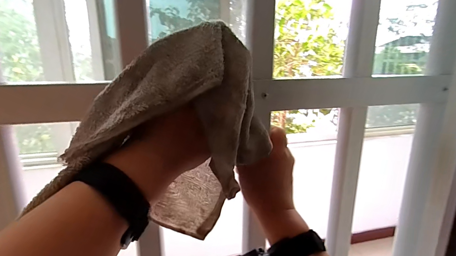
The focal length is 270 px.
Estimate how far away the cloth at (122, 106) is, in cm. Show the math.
Opposite edges: (21, 214), (245, 46)
Real span ≈ 27.2 cm
Span in the image = sqrt((245 - 21)^2 + (214 - 46)^2) = 280 px
Depth = focal length * real span / span in the image = 270 * 27.2 / 280 = 26.2 cm
